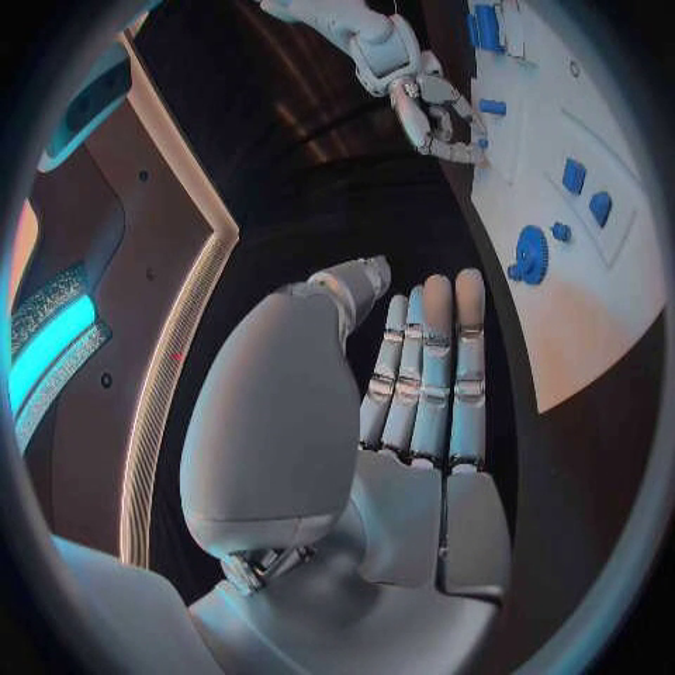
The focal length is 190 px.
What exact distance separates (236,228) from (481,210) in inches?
74.97

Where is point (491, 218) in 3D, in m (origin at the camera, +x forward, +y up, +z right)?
(0.251, 0.171, 0.275)

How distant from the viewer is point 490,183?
22.8 cm

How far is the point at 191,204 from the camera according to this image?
122.0 cm

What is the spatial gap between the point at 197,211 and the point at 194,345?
0.963 metres

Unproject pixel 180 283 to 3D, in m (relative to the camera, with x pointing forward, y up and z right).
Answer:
(1.189, 0.344, -1.270)

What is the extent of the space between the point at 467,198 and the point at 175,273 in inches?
71.31

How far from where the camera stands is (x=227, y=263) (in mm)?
1440

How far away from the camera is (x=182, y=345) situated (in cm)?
114.5

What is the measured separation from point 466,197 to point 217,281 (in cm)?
170.0

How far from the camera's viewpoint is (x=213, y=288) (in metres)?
1.373

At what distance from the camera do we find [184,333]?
1.169 meters

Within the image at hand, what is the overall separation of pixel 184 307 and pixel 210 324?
0.910 ft

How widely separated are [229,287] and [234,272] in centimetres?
13.0

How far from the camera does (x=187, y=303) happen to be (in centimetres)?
120.2

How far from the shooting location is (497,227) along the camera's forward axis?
9.33 inches

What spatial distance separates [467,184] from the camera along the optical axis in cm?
32.4

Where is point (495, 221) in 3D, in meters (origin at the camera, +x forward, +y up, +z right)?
(0.238, 0.160, 0.271)
